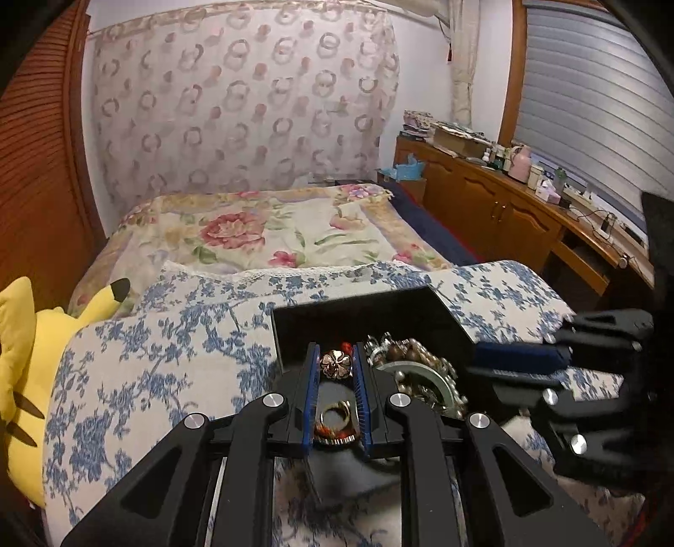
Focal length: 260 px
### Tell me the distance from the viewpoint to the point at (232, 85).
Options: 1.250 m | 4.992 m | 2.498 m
1.250 m

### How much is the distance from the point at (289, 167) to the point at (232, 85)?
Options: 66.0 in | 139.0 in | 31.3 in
31.3 in

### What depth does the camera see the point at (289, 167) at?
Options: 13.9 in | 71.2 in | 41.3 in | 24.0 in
71.2 in

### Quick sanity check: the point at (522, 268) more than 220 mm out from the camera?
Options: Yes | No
Yes

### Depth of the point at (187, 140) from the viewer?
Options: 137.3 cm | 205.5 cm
137.3 cm

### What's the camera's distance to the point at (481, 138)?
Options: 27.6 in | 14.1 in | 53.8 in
53.8 in

